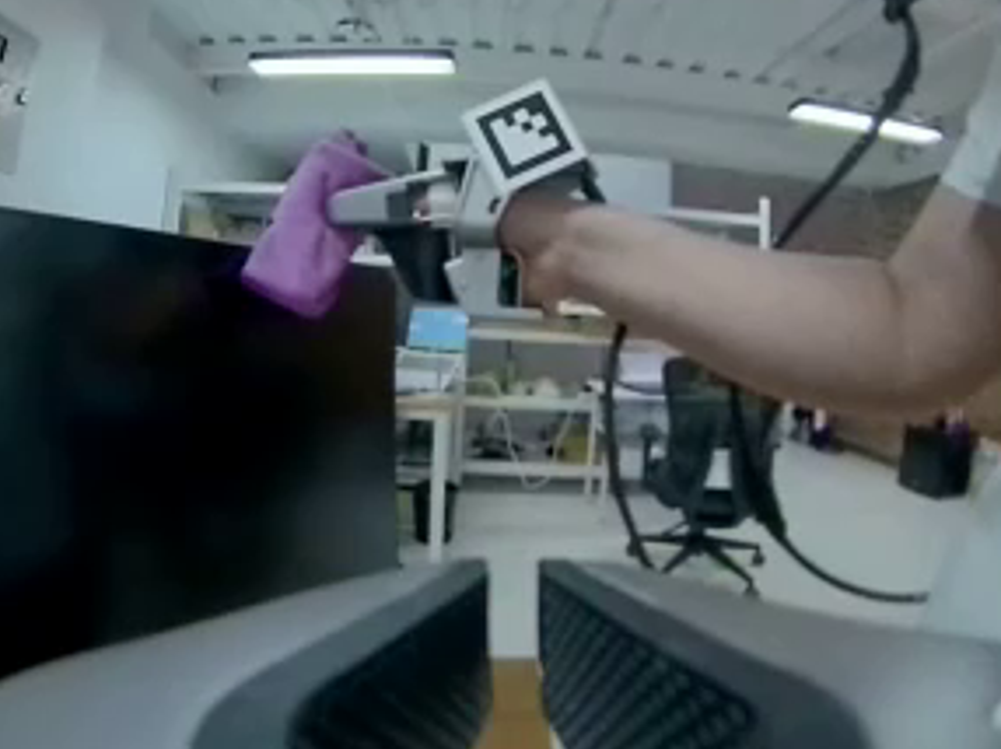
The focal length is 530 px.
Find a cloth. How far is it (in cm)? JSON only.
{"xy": [299, 225], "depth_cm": 37.6}
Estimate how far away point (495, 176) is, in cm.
33.5
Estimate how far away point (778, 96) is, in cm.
318.2
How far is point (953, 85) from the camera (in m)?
2.644
